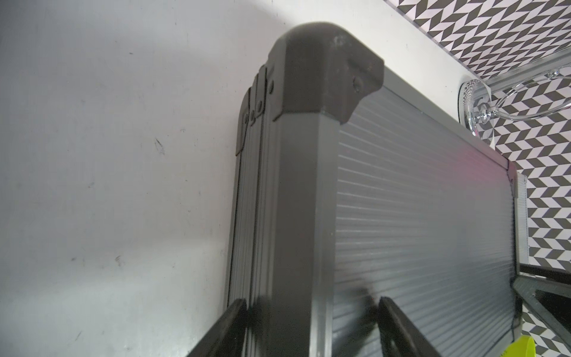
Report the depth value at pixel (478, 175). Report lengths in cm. 18.4
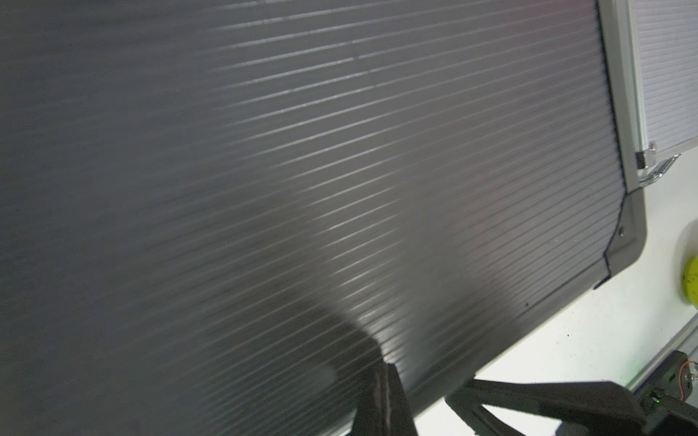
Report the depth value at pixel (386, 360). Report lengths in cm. 11.1
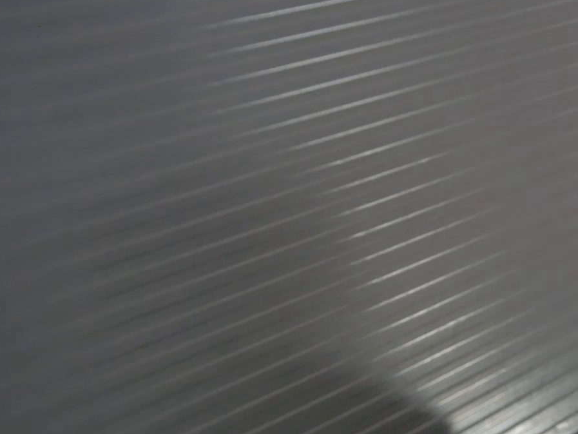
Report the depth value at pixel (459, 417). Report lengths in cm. 9.0
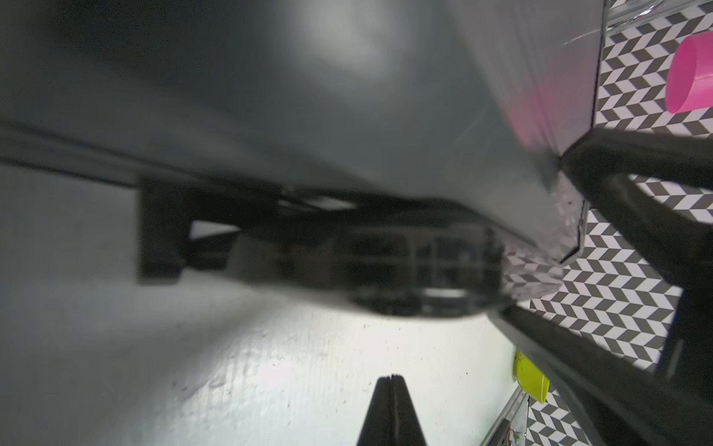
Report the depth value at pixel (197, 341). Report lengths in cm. 9.7
